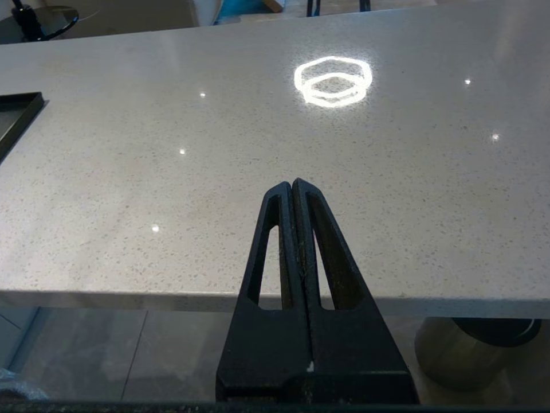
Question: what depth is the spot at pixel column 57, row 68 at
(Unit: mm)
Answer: 677 mm

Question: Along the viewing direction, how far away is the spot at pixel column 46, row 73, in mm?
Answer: 667 mm

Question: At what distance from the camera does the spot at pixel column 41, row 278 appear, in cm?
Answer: 36.2 cm

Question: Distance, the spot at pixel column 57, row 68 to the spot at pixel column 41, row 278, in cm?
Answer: 49.2 cm

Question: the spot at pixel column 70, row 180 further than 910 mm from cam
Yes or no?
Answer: no

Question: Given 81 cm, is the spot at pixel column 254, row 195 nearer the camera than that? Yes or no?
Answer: yes

